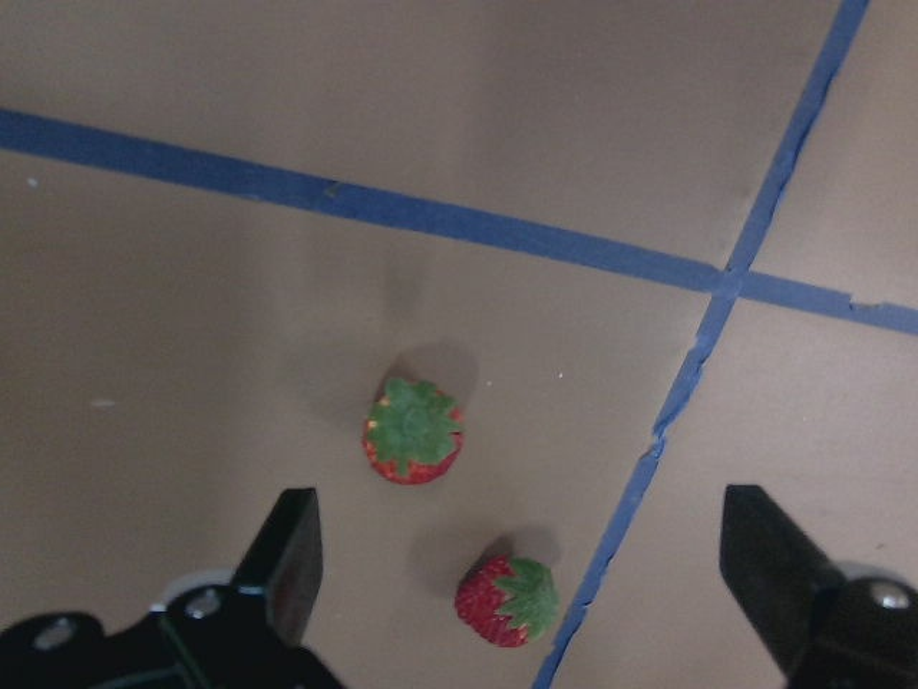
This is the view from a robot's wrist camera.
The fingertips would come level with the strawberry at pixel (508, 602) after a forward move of 6.6 centimetres.
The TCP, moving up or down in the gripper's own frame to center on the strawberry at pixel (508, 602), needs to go 6.9 centimetres down.
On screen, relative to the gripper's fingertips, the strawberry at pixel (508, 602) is lower.
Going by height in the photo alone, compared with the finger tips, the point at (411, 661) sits lower.
